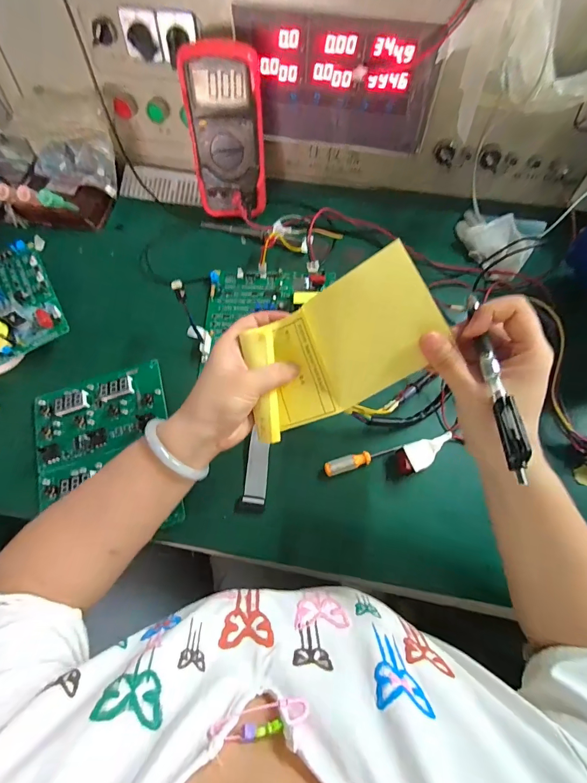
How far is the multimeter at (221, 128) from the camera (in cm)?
50.4
